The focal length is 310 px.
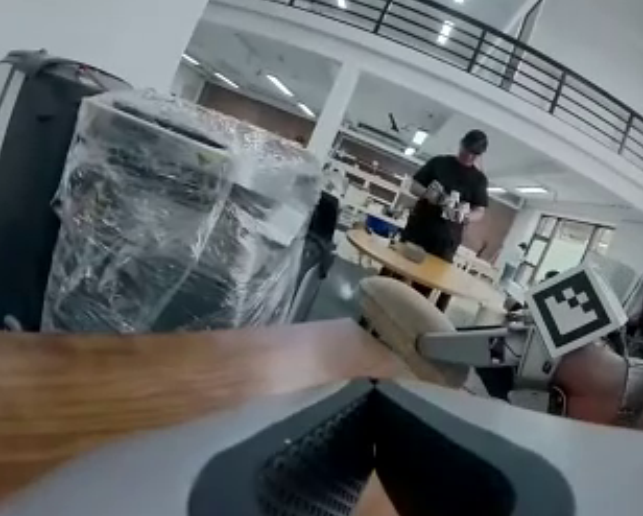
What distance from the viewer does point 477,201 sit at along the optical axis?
210.1 cm

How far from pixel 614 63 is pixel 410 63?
3.190 m

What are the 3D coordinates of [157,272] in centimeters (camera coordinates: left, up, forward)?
(28.3, -2.8, 53.1)

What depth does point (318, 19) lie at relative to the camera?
3157 mm

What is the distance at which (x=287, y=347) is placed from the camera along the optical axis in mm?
551

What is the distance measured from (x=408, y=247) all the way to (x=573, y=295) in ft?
5.181

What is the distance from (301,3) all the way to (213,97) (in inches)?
131.15

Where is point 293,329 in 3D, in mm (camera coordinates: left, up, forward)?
(56, -138, 618)

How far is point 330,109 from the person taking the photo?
345.3 centimetres

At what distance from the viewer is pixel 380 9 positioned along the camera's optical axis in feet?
10.633

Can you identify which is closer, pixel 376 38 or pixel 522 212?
pixel 376 38

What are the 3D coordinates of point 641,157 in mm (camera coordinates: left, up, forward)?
(-4232, 1276, 2800)

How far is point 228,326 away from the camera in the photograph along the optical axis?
2.259 ft

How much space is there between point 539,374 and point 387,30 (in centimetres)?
444.6

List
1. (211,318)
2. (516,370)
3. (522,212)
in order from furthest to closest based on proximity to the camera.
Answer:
(522,212), (211,318), (516,370)

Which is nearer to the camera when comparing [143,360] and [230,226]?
[143,360]

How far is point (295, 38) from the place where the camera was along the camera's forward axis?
3329 mm

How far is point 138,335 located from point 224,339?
0.130 m

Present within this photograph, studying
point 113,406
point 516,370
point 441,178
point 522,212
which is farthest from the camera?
point 522,212

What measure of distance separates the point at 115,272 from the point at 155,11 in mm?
1910

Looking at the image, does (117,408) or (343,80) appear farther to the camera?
(343,80)

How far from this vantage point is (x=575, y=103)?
2.988 meters

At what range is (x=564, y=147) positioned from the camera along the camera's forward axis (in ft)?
9.853
